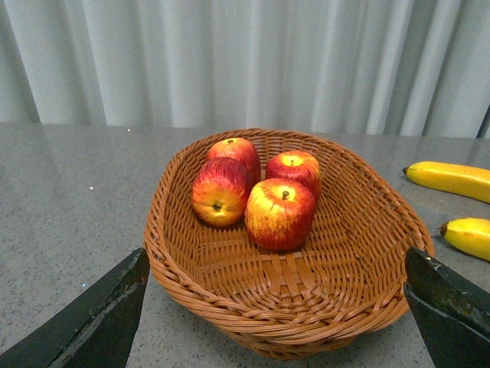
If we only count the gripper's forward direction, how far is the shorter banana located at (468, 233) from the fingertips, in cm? around 17.4 centimeters
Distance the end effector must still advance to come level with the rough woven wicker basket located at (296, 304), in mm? around 92 millimeters
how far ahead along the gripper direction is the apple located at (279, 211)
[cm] around 15.1 centimeters
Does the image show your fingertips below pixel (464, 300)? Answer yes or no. no
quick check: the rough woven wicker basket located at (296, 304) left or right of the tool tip right
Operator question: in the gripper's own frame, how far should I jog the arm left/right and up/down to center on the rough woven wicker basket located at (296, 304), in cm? right 3.4 centimeters, down 13.9 centimeters
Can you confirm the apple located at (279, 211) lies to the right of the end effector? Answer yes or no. yes
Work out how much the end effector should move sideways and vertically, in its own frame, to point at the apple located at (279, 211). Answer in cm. right 2.3 centimeters, down 8.6 centimeters
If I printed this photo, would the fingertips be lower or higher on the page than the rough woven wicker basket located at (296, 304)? higher
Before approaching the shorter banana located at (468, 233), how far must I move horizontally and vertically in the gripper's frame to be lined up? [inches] right 8.9 inches, down 5.1 inches
